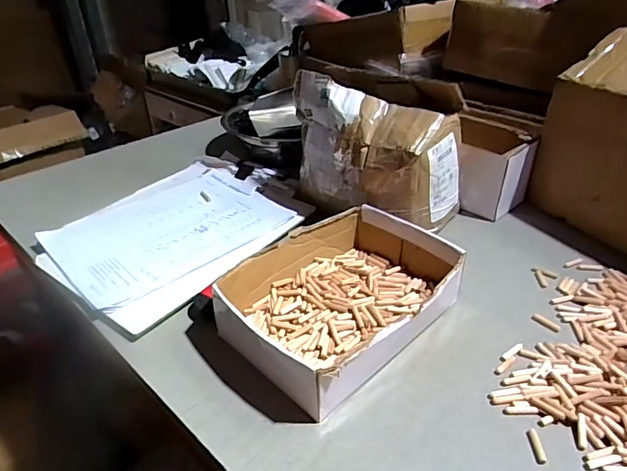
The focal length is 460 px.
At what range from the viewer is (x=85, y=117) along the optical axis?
237.4 centimetres

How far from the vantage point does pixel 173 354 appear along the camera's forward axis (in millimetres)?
475

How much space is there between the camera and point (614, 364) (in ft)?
1.40

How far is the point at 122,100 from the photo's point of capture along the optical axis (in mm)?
2535

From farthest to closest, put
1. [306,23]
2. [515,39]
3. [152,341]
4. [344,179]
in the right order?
1. [306,23]
2. [515,39]
3. [344,179]
4. [152,341]

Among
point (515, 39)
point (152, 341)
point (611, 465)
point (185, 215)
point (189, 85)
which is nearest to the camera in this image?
point (611, 465)

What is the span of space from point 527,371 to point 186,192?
1.796ft

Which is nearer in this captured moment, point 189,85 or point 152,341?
point 152,341

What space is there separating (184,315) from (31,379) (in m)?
0.59

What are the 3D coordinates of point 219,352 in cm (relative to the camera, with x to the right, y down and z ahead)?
(-9.8, 12.1, 47.8)

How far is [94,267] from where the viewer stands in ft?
1.89

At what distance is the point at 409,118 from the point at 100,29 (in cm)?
251.3

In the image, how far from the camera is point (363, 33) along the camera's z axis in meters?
0.99

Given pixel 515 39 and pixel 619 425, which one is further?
pixel 515 39

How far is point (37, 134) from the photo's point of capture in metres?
1.81

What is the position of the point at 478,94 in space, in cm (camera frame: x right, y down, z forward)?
(31.9, -27.2, 89.0)

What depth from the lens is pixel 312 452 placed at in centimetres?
38.1

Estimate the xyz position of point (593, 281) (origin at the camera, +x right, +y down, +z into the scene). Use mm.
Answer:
(345, 56, 569)

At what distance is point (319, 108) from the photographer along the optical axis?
617 mm

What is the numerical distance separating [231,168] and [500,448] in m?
0.59

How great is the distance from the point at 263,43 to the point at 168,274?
46.53 inches

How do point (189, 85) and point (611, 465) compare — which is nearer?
point (611, 465)

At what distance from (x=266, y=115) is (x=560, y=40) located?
20.23 inches
